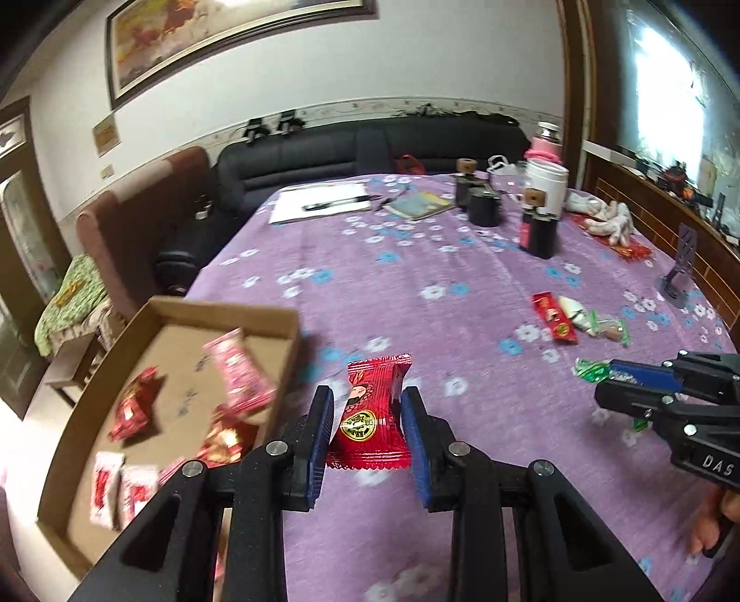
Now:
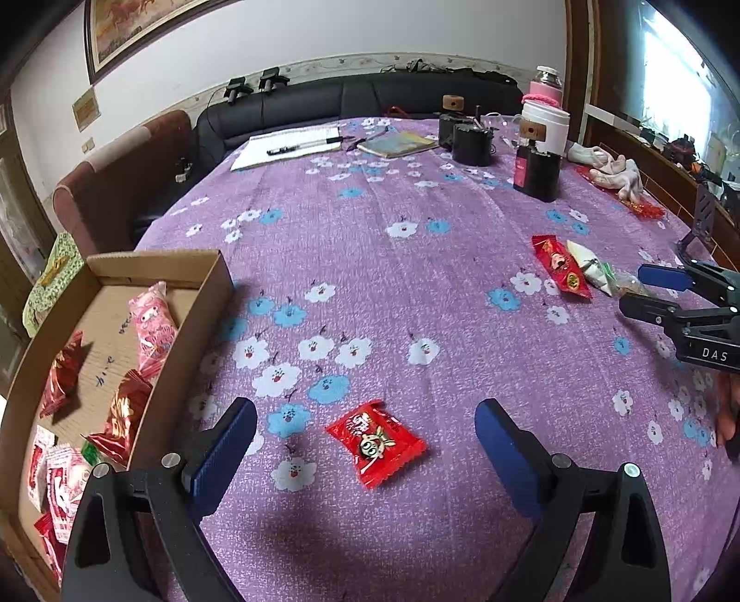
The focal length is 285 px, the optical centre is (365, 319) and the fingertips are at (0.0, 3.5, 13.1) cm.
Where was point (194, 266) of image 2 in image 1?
[273, 320]
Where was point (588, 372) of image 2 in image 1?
[572, 397]
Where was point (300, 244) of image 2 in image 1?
[353, 304]
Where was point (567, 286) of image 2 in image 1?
[558, 334]
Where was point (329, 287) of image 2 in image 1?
[383, 340]
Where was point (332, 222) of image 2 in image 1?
[376, 284]
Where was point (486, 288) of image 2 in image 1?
[497, 339]
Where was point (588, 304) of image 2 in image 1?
[575, 346]
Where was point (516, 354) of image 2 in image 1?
[520, 386]
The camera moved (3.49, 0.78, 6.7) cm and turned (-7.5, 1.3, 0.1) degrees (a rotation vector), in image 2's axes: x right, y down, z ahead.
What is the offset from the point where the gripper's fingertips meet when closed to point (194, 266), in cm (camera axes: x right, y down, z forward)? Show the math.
Same point in image 1: (273, 320)
Lens distortion: too large to triangulate
Estimated depth: about 18.3 cm
Right of the camera: about -12.9 cm
Down from the camera: about -3.9 cm
Offset = (right, down, depth) - fingertips = (-12.9, -3.9, 18.3) - (0.0, 3.5, 13.1) = (-12.9, -7.4, 5.2) cm
If I closed now, would that point be between the fingertips? no
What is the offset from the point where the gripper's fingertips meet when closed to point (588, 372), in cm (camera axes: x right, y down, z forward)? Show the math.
Same point in image 1: (572, 397)
Lens distortion: too large to triangulate
Estimated depth: about 13.7 cm
Right of the camera: about 14.1 cm
Down from the camera: about 3.3 cm
Offset = (right, down, depth) - fingertips = (14.1, 3.3, 13.7) - (0.0, 3.5, 13.1) = (14.1, -0.2, 0.6) cm
If I closed now, would that point be between the fingertips? no
